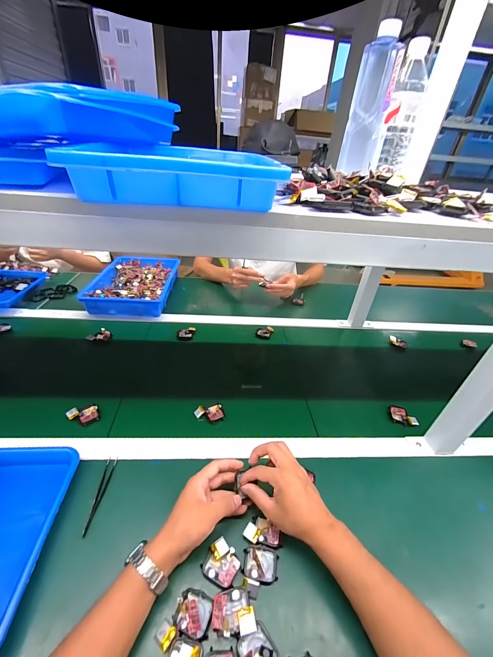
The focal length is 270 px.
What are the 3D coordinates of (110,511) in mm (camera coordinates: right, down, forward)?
(-206, 278, 415)

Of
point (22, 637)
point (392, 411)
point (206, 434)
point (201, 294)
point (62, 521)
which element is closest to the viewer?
point (22, 637)

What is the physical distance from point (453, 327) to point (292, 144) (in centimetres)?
66.9

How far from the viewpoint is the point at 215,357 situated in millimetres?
752

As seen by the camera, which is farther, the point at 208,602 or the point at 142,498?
the point at 142,498

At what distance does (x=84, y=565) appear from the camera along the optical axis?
1.198 feet

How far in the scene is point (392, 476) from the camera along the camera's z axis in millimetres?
485

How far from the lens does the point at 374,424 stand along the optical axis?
57.2cm

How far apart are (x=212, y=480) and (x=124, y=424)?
0.757ft

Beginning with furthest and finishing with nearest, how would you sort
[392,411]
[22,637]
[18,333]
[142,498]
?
[18,333], [392,411], [142,498], [22,637]

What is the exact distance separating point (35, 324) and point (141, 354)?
0.316 meters

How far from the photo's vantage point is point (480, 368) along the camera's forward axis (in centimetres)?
44.1

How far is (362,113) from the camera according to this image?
0.474 meters

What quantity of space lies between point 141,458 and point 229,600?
0.239 metres

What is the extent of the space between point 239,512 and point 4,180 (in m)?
0.504

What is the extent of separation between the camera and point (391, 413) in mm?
601

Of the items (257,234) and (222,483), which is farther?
(222,483)

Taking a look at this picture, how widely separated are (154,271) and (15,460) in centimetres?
72.6

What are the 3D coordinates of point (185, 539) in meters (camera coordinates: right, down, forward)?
(-0.075, 0.261, 0.338)

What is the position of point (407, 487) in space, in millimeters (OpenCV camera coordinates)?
(279, 274, 472)

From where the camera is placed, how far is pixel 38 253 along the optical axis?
3.175ft

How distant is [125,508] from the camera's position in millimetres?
425

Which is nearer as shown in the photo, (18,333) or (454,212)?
(454,212)
